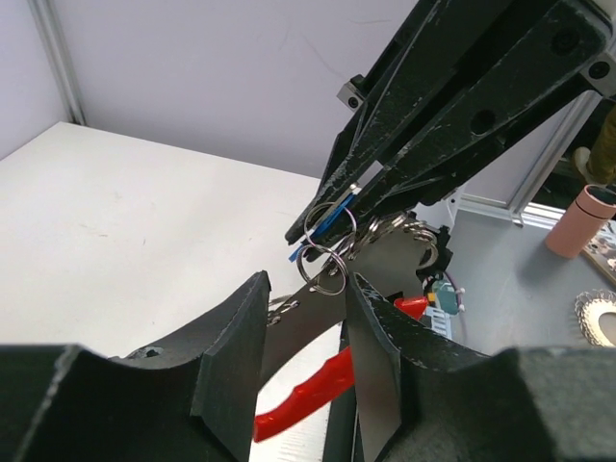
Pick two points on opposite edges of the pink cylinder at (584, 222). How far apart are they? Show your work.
Actual size ≈ 6.3 cm
Endpoints: (568, 209), (596, 232)
Apparent size = sqrt((596 - 568)^2 + (232 - 209)^2) = 36 px
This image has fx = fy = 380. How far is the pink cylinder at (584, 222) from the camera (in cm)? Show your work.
Depth = focal length * actual size / apparent size = 380 * 6.3 / 36 = 66.5 cm
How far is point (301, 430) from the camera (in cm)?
44.7
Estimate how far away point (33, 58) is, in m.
0.720
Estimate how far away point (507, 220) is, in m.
0.797
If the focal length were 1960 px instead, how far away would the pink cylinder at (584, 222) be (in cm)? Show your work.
Depth = focal length * actual size / apparent size = 1960 * 6.3 / 36 = 343.0 cm
